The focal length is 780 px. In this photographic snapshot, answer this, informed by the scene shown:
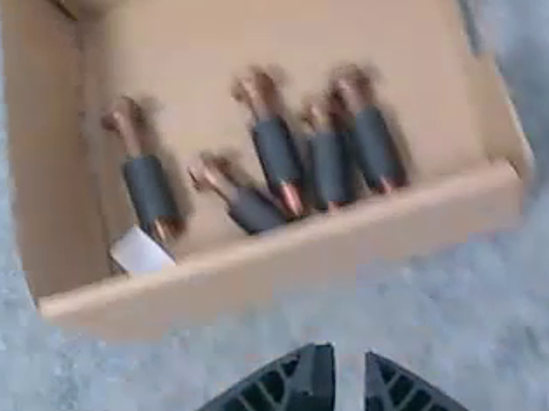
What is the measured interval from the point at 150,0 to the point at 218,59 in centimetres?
5.3

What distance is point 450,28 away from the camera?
0.370 m

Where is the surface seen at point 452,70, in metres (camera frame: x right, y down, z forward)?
(0.083, -0.064, 0.364)

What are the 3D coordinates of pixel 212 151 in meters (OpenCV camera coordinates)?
(-0.029, -0.026, 0.385)

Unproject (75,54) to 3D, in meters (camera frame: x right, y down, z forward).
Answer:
(-0.098, -0.076, 0.421)

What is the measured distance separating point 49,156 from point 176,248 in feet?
0.219

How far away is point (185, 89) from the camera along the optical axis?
401 millimetres

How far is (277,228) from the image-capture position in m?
0.349

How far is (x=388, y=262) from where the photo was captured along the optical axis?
0.337 m

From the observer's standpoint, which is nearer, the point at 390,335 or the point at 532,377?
the point at 532,377

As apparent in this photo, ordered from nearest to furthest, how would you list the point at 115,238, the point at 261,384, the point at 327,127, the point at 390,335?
the point at 261,384 < the point at 390,335 < the point at 327,127 < the point at 115,238

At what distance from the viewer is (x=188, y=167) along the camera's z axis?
1.265 feet

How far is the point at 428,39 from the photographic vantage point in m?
0.373

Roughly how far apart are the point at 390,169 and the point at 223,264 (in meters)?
0.092

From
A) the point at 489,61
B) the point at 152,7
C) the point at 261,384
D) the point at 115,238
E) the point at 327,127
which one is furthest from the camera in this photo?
the point at 152,7

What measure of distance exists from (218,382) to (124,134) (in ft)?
0.421

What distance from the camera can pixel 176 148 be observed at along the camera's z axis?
0.391 m

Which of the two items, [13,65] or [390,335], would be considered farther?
[13,65]

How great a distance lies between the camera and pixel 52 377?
0.373 metres

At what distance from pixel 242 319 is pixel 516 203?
134 mm

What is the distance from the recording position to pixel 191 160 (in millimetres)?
386

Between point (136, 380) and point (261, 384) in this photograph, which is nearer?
point (261, 384)

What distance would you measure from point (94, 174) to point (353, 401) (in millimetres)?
167
